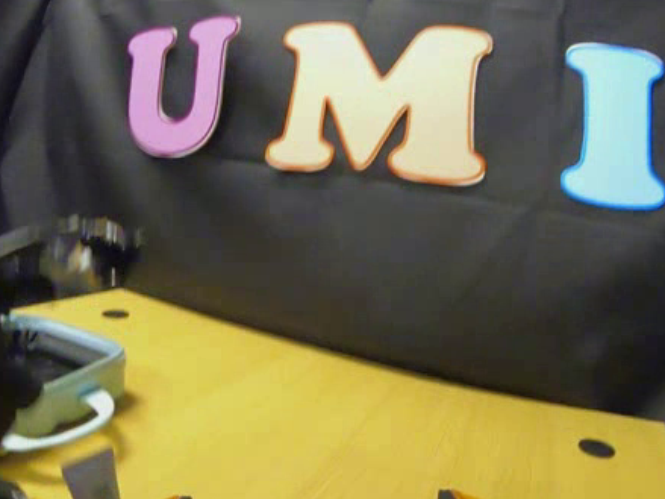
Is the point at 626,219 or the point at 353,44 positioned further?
the point at 353,44

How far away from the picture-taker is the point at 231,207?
85.8 centimetres

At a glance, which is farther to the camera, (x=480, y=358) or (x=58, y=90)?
(x=58, y=90)

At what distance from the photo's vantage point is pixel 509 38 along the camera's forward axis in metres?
0.696

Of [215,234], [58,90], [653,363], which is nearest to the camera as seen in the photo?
[653,363]

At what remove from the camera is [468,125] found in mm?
723

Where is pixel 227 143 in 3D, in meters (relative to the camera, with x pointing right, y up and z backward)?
(-0.188, 0.222, -0.852)

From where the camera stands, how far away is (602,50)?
0.648m

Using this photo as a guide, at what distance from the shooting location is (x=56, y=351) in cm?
59.8

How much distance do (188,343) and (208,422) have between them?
25.1 centimetres

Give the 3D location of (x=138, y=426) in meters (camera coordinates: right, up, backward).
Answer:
(-0.224, -0.230, -0.493)

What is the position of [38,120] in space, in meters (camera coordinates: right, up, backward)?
(-0.725, 0.382, -1.013)

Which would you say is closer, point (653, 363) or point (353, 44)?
point (653, 363)

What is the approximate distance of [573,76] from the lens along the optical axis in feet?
2.187

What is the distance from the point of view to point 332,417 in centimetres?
57.4

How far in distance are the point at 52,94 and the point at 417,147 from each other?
90.0cm

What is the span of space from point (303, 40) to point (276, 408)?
2.281ft

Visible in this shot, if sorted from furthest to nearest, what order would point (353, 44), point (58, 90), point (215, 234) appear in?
point (58, 90)
point (215, 234)
point (353, 44)

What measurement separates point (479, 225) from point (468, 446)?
1.232 ft

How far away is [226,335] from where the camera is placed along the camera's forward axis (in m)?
0.815

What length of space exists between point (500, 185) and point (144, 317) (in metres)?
0.679

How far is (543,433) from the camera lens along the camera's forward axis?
0.561 m

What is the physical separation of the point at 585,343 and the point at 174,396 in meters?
0.615
